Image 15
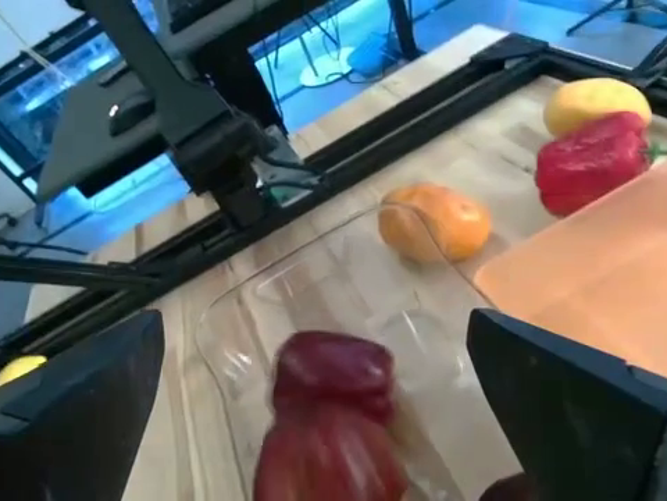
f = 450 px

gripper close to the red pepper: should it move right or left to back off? left
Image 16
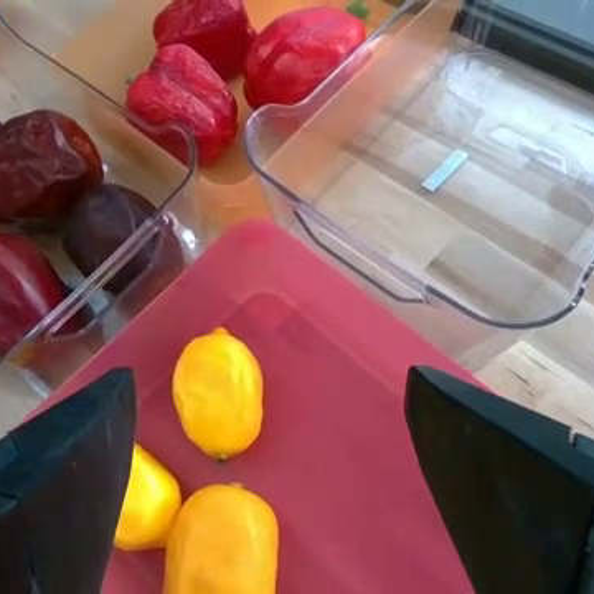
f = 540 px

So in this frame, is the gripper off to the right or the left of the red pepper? right
